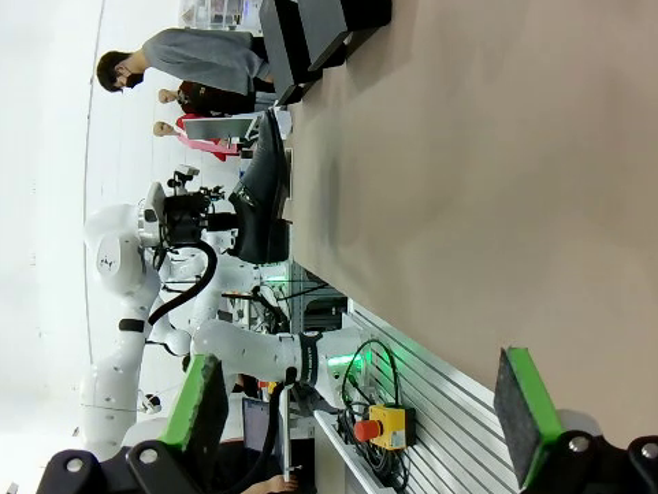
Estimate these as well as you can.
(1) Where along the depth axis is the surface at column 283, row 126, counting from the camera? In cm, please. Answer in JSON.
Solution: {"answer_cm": 225.8}
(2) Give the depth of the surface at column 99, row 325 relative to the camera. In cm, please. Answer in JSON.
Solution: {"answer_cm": 476.1}
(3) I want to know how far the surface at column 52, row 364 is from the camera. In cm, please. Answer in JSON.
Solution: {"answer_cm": 459.7}
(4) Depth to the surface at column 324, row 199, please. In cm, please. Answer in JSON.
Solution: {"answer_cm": 95.7}
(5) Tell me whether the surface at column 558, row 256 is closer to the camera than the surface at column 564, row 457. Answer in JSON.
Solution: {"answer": false}
